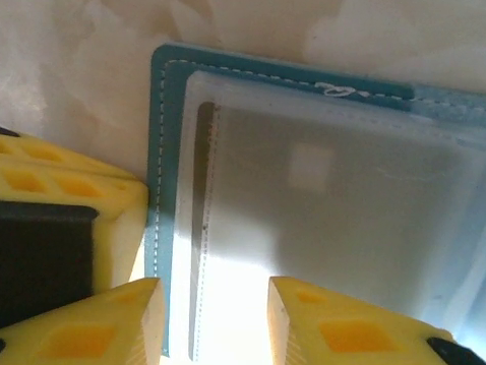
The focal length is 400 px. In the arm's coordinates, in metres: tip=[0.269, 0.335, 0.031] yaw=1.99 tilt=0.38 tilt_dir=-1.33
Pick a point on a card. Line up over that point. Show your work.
Card: pixel (336, 191)
Going straight down, the gripper lands at: (233, 264)
Gap right in the picture ~ 0.023 m
Gap up in the picture ~ 0.026 m
Picture right, in the arm's axes = (cos(yaw), sin(yaw)) = (cos(1.99), sin(1.99)) = (-0.407, 0.913)
Picture up, in the arm's axes = (-sin(yaw), cos(yaw)) = (-0.913, -0.407)
Move = gap right * picture right + gap up * picture up = 0.023 * (-0.407, 0.913) + 0.026 * (-0.913, -0.407) = (-0.033, 0.010) m
New position = tip + move = (0.269, 0.335) + (-0.033, 0.010) = (0.236, 0.345) m
Length of the move = sqrt((-0.033)**2 + 0.010**2) = 0.034 m
Lined up before moving (within 0.02 m)? 0.034 >= 0.02, so no
